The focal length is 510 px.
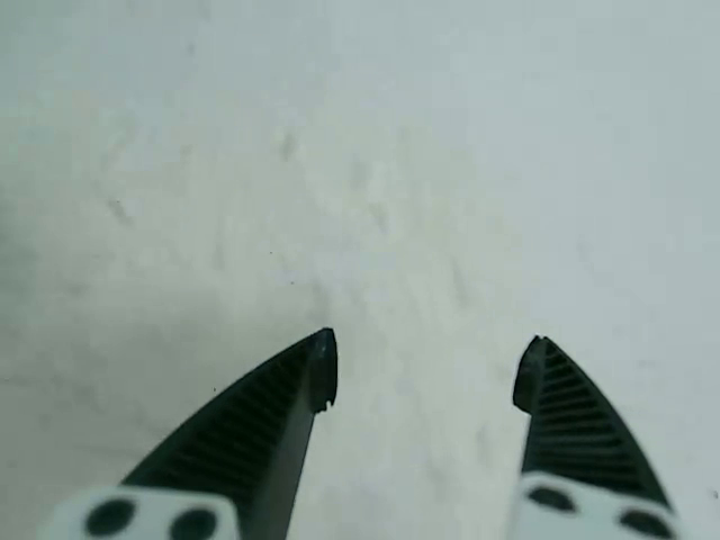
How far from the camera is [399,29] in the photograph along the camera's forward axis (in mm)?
225

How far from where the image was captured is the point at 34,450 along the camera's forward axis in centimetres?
18.1

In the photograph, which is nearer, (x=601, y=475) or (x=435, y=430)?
(x=601, y=475)

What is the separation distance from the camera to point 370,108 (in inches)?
8.50

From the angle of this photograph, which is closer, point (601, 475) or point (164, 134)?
point (601, 475)

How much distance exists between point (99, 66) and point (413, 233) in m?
0.149

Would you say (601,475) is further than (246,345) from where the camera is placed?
No

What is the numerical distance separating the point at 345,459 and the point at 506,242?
106mm

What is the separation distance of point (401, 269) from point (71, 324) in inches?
4.95

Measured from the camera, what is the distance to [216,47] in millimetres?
218

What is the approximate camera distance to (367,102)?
0.710ft

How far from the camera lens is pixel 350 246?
202mm

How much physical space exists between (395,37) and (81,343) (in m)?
0.179

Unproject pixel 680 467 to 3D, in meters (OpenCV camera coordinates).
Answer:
(0.118, 0.075, 0.194)

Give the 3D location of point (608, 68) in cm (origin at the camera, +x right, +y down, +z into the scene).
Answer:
(10.6, -9.1, 22.9)

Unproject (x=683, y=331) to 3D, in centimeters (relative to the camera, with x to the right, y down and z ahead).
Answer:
(12.6, 2.5, 20.6)

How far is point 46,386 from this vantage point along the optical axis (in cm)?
18.5

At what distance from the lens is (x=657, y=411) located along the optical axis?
19.8cm

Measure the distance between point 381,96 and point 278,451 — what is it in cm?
16.8

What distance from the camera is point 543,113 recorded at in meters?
0.222
